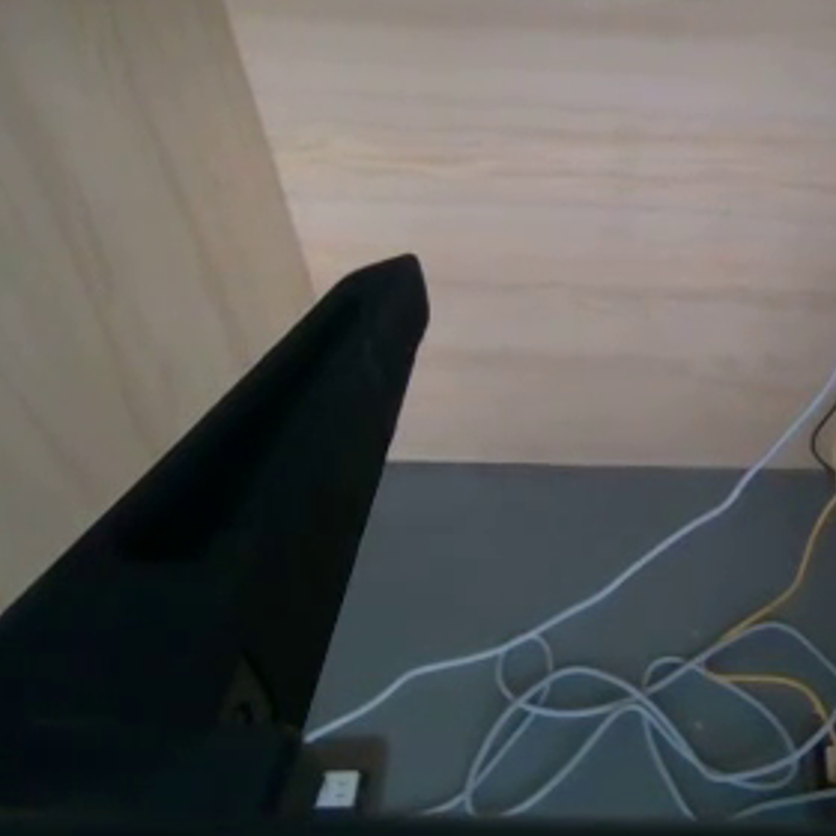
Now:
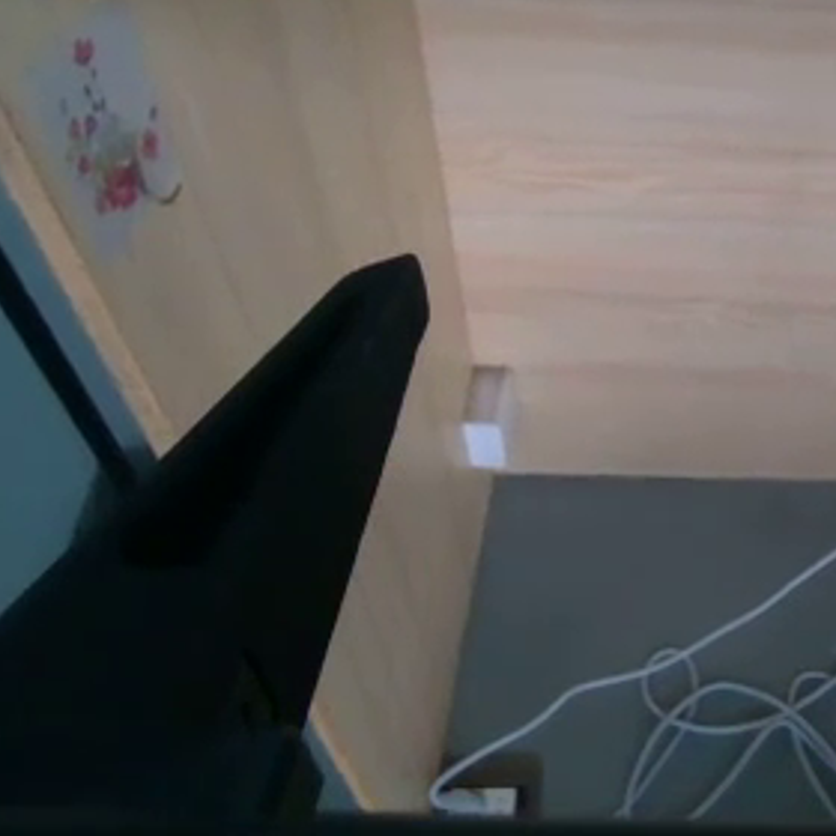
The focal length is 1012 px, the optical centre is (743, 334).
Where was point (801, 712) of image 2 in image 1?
[652, 696]
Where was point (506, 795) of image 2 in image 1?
[348, 779]
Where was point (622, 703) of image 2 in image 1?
[472, 686]
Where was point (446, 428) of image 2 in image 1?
hidden
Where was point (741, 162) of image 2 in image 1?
[564, 143]
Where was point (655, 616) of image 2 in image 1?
[515, 599]
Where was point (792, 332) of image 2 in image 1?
[643, 316]
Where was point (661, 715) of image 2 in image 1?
[512, 698]
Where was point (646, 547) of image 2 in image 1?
[514, 531]
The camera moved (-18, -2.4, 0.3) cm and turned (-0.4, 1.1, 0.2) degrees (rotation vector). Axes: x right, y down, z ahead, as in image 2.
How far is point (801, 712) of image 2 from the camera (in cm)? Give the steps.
Same point in image 1: (652, 696)
Lens distortion: small
Without the rotation = (652, 696) rotated by (0.4, -1.1, -0.2) degrees = (634, 689)
Shift in x = 634 - 801 = -167 px
Pixels from centre = 634 - 743 = -109 px
Depth = (focal length · move right - pixels from centre · move ahead) / shift = (1012 · (-18) - (-109) · 0.3) / (-167) = (-18216 - (-32.7)) / (-167) = -18183.3 / (-167) = 108.9 cm
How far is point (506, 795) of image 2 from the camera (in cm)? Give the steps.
Same point in image 1: (348, 779)
Lens distortion: small
Without the rotation = (348, 779) rotated by (0.4, -1.1, -0.2) degrees = (328, 775)
Shift in x = 328 - 506 = -178 px
Pixels from centre = 328 - 743 = -415 px
Depth = (focal length · move right - pixels from centre · move ahead) / shift = (1012 · (-18) - (-415) · 0.3) / (-178) = (-18216 - (-124.5)) / (-178) = -18091.5 / (-178) = 101.6 cm
